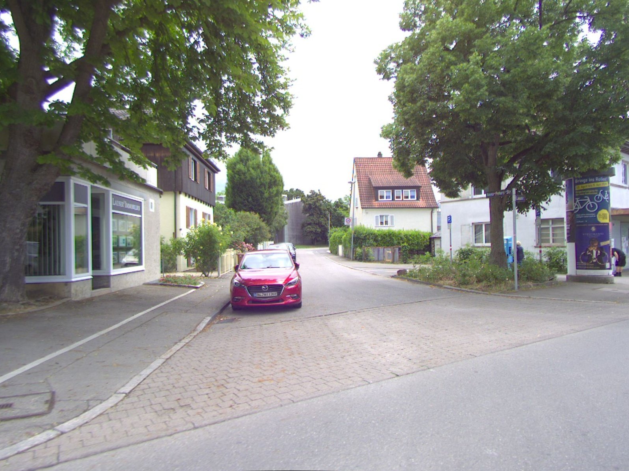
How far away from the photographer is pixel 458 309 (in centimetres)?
909

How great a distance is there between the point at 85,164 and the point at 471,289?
11.5 meters

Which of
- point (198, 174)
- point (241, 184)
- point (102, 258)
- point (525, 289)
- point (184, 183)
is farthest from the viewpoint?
point (241, 184)

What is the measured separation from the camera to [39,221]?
10.2 meters

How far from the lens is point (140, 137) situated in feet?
29.3

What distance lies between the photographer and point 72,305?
8386mm

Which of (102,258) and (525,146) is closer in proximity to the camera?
(102,258)

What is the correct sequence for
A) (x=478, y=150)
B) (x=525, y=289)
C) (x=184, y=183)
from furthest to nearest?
(x=184, y=183), (x=478, y=150), (x=525, y=289)

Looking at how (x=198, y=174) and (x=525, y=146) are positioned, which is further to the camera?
(x=198, y=174)

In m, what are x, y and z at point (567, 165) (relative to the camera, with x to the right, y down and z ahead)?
(7.86, -2.10, 12.54)

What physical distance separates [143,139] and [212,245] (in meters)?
9.01

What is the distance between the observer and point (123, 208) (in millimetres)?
12044

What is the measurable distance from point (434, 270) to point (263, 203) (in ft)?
88.2

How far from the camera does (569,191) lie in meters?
15.4

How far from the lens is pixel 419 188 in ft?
147

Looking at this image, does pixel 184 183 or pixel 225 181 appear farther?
pixel 225 181

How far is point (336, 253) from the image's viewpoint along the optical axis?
3764 centimetres

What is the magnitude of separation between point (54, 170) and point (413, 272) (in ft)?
45.2

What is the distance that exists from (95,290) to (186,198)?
13449mm

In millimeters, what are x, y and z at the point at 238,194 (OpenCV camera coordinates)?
(-7813, -4033, 39558)

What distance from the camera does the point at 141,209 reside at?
13.4m

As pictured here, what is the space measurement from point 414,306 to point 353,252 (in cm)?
2182

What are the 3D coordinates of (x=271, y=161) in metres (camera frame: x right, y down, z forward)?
(-4.71, -7.75, 42.07)
